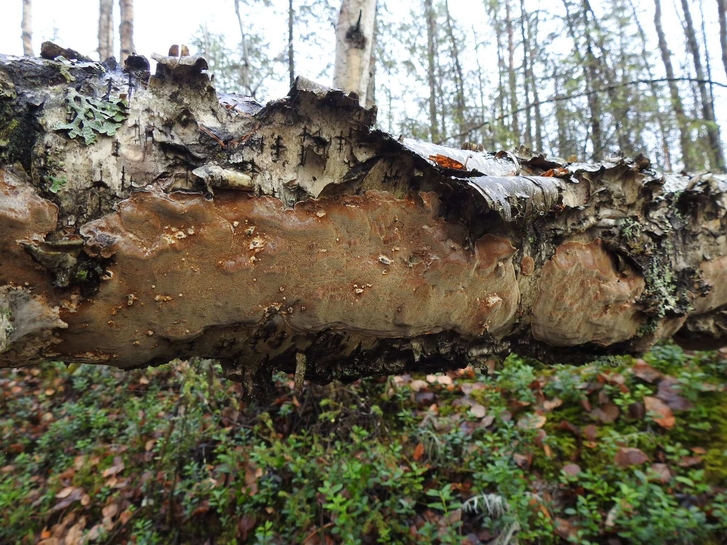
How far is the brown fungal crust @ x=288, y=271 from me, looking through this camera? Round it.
It's roughly 12 inches from the lens.
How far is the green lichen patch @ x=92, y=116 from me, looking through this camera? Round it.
It's roughly 11 inches from the lens.
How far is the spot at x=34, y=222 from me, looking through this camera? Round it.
It's roughly 10 inches from the lens.
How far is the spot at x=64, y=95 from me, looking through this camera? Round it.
It's roughly 11 inches from the lens.
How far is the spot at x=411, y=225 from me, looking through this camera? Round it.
It's roughly 13 inches from the lens.
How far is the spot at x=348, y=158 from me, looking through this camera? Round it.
It's roughly 12 inches from the lens.
